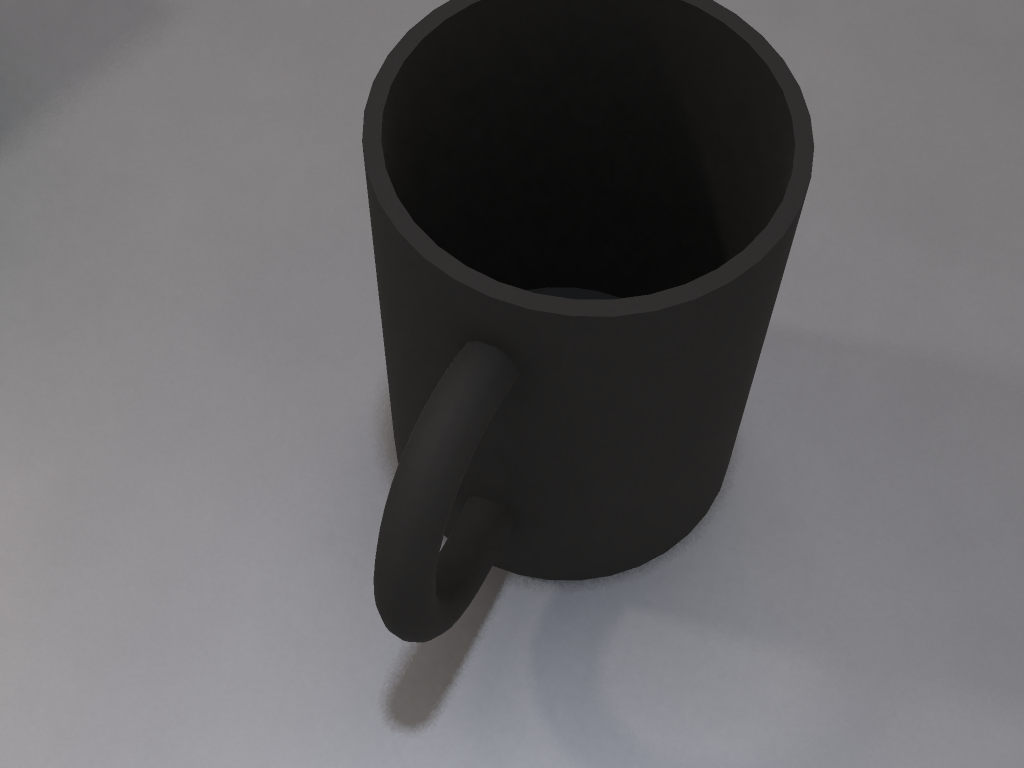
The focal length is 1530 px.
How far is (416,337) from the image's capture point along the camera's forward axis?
25.4 cm

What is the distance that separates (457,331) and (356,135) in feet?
0.454

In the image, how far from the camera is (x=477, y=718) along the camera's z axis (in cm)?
29.2

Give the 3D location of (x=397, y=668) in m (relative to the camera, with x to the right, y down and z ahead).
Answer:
(-0.022, 0.055, 0.297)

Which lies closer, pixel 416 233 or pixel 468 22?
pixel 416 233

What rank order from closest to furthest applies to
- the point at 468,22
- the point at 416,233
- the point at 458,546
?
the point at 416,233 < the point at 468,22 < the point at 458,546

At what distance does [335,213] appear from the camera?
0.353 meters

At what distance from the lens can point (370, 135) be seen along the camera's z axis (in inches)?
9.51

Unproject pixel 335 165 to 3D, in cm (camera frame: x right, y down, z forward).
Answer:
(-4.2, -5.1, 36.0)

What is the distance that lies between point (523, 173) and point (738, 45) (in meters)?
0.061

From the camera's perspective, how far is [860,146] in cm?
36.6

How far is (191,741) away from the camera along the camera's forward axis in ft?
0.947

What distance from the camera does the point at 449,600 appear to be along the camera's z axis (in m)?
0.267

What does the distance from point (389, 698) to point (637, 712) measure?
48 millimetres

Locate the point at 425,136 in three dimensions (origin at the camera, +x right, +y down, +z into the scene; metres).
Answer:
(-0.015, -0.044, 0.273)

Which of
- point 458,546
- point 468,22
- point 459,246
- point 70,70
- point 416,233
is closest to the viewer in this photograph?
point 416,233

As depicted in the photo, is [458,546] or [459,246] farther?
[459,246]

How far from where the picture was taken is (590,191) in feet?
1.013

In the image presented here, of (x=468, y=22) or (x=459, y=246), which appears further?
(x=459, y=246)

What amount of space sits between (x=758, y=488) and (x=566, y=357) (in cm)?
9.7

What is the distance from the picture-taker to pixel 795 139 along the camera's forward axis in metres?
0.242

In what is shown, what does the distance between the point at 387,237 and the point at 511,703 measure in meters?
0.102

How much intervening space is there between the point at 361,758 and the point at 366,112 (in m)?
0.122
